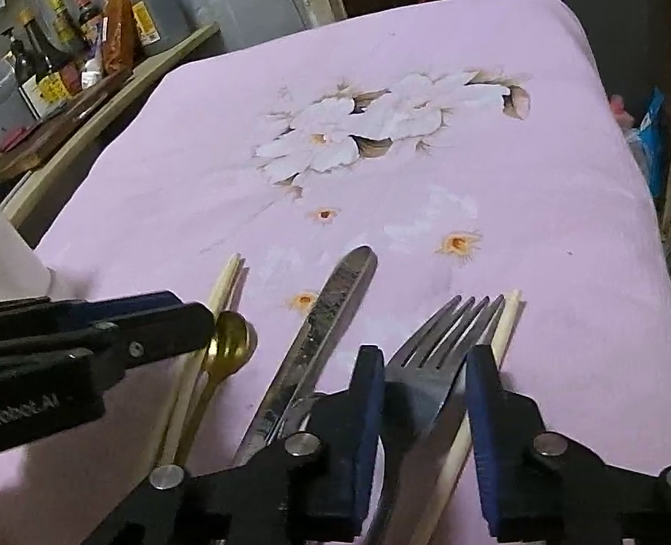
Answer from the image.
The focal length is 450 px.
From the camera's viewpoint, is pixel (524, 41) closer in than pixel (437, 325)? nope
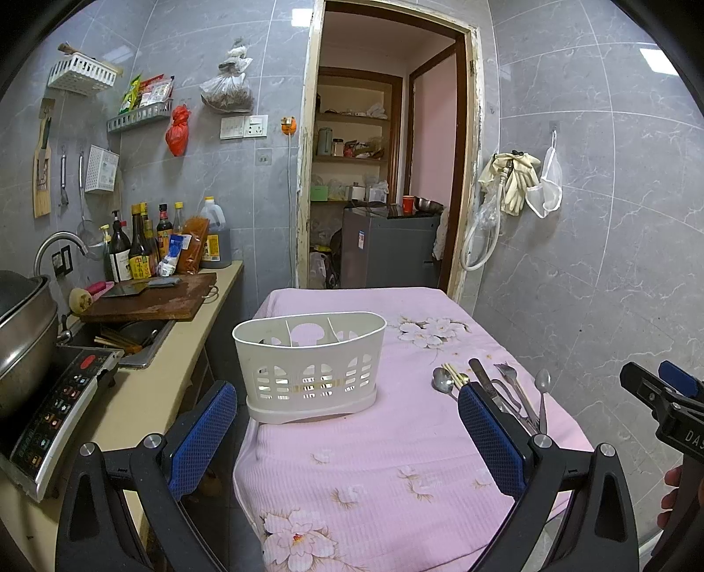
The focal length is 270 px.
From the camera's viewpoint, is pixel (350, 470) closer in than pixel (346, 187)? yep
